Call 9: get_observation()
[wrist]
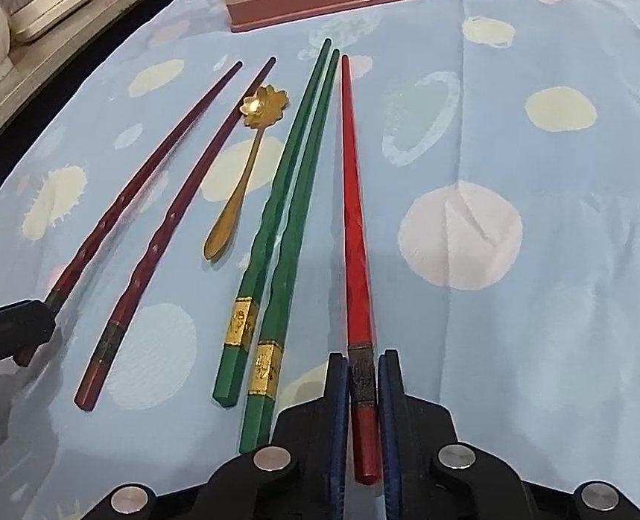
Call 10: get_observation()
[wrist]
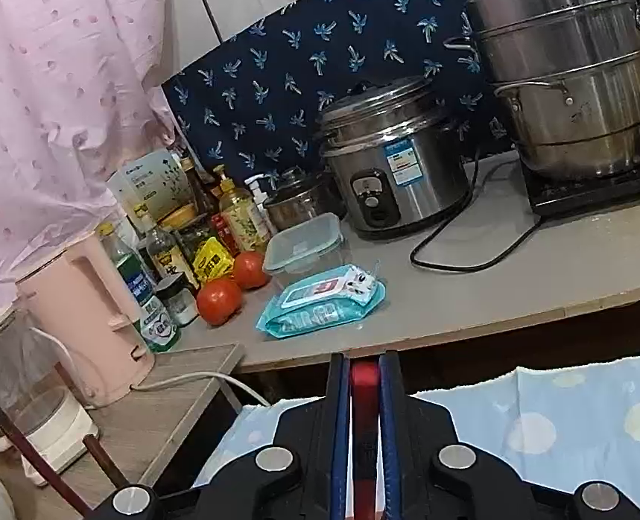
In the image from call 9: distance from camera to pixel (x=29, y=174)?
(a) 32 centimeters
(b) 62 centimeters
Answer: a
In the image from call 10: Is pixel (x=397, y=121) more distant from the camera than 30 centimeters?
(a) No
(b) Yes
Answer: b
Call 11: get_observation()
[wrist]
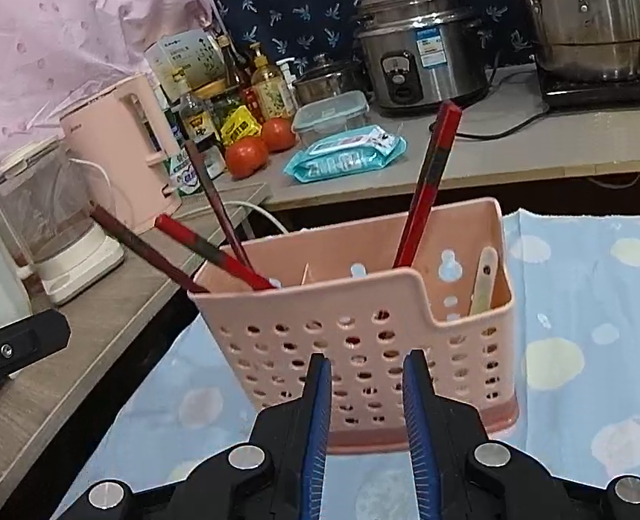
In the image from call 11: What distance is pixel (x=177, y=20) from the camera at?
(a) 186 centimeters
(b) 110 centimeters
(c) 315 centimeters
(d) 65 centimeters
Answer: b
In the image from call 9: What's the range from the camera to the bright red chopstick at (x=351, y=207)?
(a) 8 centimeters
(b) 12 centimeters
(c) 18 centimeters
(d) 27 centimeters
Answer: c
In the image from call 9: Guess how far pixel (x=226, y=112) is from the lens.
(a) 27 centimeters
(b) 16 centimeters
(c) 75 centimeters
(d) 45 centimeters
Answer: a
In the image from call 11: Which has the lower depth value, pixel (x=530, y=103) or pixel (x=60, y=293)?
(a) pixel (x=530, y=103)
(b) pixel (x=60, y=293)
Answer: b
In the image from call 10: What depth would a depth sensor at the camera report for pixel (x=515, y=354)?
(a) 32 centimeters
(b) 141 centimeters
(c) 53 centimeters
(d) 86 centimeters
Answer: c
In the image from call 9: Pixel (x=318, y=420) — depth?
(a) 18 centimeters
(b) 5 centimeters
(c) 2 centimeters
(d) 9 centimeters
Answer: d
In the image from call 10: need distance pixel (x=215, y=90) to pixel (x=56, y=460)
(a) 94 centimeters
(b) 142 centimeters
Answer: a
